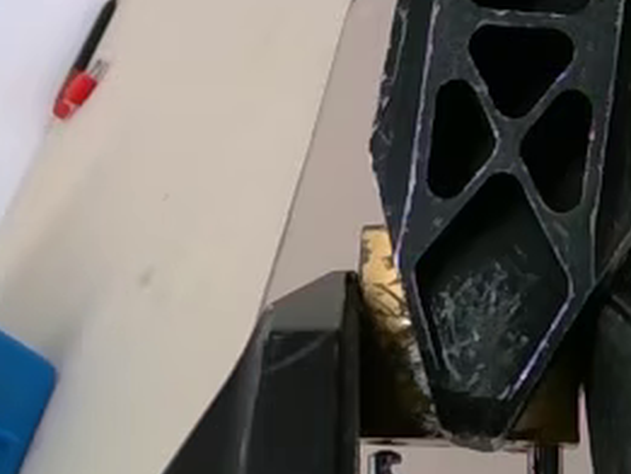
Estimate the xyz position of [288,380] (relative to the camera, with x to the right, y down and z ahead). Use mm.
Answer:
(-2, 11, 74)

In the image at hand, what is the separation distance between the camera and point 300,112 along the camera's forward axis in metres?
0.419

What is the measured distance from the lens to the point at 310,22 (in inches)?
18.28

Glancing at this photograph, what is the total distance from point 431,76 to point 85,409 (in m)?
0.371

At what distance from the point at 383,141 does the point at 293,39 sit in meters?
0.386

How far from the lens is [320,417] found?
0.234 ft

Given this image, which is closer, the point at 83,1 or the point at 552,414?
the point at 552,414

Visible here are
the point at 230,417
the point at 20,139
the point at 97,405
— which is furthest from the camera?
the point at 20,139

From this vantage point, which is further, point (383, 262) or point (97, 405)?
point (97, 405)

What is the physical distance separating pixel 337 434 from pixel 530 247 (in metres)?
0.028

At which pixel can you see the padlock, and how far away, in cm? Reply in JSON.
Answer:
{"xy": [388, 361], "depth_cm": 8.7}

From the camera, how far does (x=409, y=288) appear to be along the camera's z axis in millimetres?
87

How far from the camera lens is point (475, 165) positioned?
0.091 meters

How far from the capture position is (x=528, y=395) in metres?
0.088

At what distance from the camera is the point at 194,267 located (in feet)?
1.380

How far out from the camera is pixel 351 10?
17.16 inches

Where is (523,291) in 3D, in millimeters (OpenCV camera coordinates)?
(19, 5, 86)
